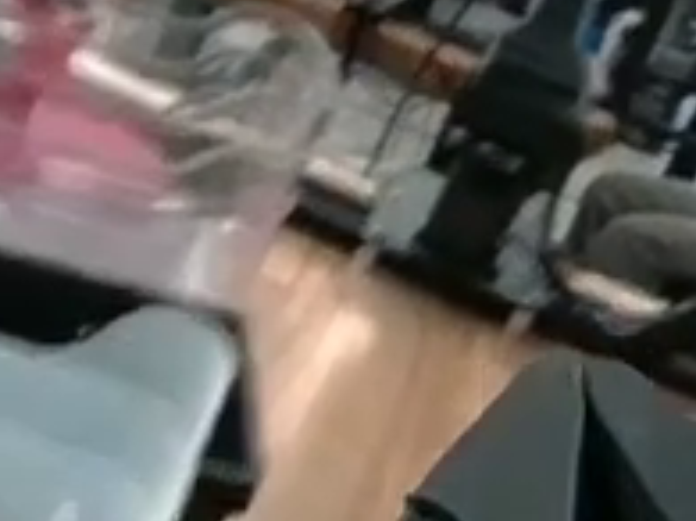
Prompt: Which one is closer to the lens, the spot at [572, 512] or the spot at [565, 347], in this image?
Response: Weighing the spot at [572, 512] against the spot at [565, 347] for camera distance, the nearer is the spot at [572, 512].

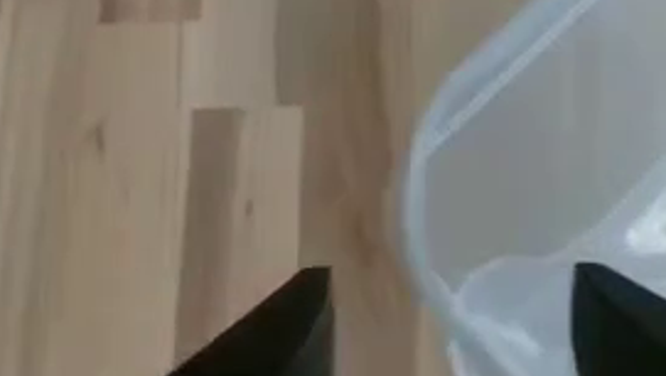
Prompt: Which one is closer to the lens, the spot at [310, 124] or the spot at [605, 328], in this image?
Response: Weighing the spot at [310, 124] against the spot at [605, 328] for camera distance, the nearer is the spot at [605, 328].

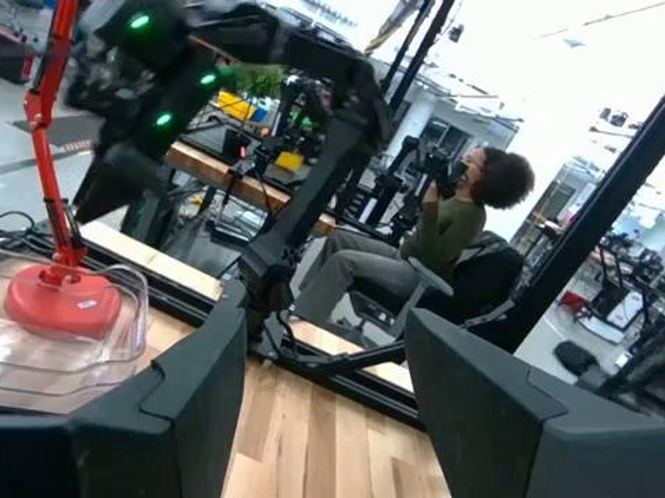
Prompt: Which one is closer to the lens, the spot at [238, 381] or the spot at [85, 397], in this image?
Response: Weighing the spot at [238, 381] against the spot at [85, 397] for camera distance, the nearer is the spot at [238, 381].

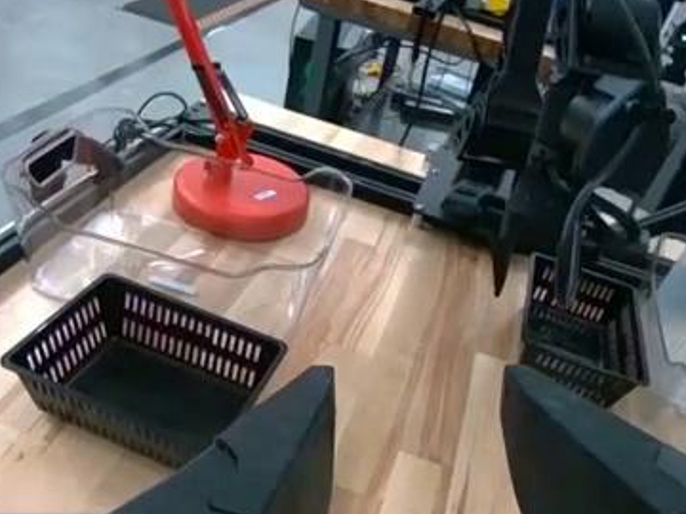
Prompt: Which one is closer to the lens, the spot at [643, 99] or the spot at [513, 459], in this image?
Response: Weighing the spot at [643, 99] against the spot at [513, 459] for camera distance, the nearer is the spot at [513, 459].

